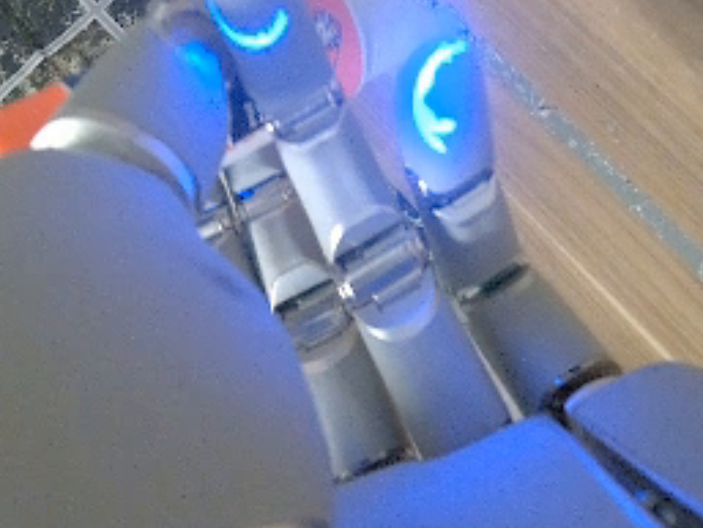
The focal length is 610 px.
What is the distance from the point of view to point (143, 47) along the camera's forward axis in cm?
10.0

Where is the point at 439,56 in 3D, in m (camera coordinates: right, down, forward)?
(0.015, -0.032, 0.106)

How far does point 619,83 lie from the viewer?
267mm

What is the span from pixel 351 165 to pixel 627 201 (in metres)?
0.246

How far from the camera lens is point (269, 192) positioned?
0.129 metres

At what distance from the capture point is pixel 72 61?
663mm

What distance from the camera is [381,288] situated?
0.358 ft

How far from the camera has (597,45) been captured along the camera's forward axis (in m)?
0.264

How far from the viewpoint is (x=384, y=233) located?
0.362 feet

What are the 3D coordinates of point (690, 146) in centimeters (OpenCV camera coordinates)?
(14.1, -4.4, 25.6)

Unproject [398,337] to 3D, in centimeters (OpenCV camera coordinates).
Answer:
(0.8, 1.2, 10.8)

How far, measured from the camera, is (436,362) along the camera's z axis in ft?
0.348

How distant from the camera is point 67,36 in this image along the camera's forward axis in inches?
26.44

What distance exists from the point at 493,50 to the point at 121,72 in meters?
0.269
